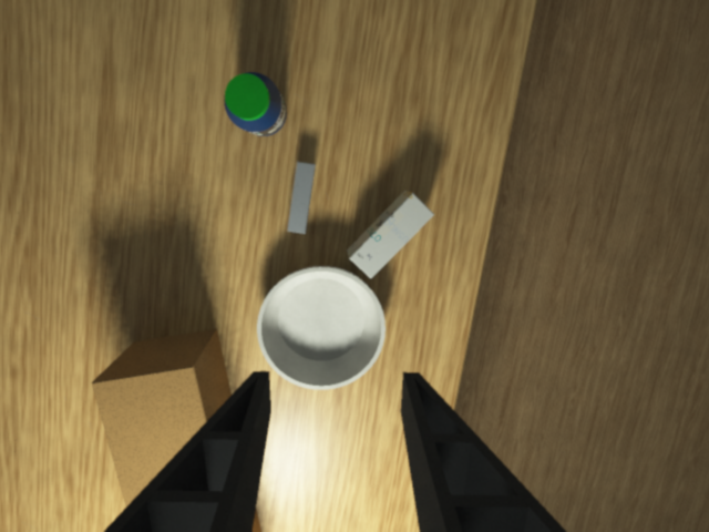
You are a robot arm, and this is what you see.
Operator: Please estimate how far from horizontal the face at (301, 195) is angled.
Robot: 0°.
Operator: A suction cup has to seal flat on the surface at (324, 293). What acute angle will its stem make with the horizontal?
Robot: 90°.
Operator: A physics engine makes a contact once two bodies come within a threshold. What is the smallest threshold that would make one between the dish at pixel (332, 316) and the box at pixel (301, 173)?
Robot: 3 centimetres.
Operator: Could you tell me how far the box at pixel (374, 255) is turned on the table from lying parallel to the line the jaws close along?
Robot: 46°.
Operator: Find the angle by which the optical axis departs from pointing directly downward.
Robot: 12°.
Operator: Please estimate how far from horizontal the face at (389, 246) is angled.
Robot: 0°.
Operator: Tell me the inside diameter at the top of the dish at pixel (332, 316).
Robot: 11 centimetres.
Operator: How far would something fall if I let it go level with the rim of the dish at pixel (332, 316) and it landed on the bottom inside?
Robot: 3 centimetres.
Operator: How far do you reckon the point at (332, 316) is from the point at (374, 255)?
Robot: 8 centimetres.
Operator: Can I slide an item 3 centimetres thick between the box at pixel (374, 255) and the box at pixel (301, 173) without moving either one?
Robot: Yes.
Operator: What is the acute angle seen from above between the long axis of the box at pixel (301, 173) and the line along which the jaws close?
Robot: 81°.
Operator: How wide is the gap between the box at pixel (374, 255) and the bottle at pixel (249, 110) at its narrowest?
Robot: 12 centimetres.
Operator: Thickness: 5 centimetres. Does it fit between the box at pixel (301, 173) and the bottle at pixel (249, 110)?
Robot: No.
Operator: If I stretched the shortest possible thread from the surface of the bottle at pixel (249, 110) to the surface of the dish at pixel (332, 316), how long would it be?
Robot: 12 centimetres.
